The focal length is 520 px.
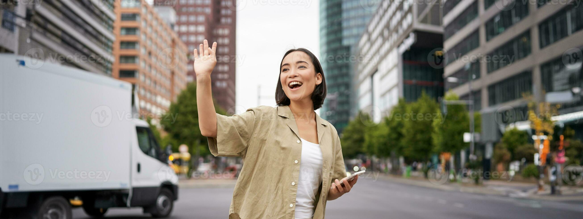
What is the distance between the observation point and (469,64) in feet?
152

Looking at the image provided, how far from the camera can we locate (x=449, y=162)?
168ft

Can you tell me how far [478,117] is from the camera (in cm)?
4400

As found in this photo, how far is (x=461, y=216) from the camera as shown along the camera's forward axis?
1237 cm

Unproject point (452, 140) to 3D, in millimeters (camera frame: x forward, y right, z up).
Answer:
(33844, 10537, -2028)

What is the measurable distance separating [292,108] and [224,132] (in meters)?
0.54

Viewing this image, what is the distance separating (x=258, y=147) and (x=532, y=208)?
1472cm

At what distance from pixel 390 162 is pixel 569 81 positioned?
3880 cm

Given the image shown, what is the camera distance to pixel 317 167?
2.49 metres

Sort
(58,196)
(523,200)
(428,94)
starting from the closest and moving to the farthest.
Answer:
(58,196) < (523,200) < (428,94)

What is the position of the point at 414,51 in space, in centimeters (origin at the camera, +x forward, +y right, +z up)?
(6931, 1648, 781)

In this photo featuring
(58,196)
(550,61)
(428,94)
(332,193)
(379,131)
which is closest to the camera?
(332,193)

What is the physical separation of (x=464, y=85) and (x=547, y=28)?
17426mm

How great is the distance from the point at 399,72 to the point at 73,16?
3991 centimetres

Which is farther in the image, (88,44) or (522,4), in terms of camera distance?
(88,44)

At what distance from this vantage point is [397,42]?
225ft

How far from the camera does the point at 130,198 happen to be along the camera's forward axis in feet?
34.9

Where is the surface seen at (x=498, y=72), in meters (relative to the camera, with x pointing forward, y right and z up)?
(42.22, 16.94, 3.06)

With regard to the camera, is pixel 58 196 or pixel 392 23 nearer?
pixel 58 196

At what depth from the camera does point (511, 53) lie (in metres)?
38.9

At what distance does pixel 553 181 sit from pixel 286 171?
20916mm

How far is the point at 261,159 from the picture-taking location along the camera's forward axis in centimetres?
236

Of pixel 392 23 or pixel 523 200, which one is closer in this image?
pixel 523 200
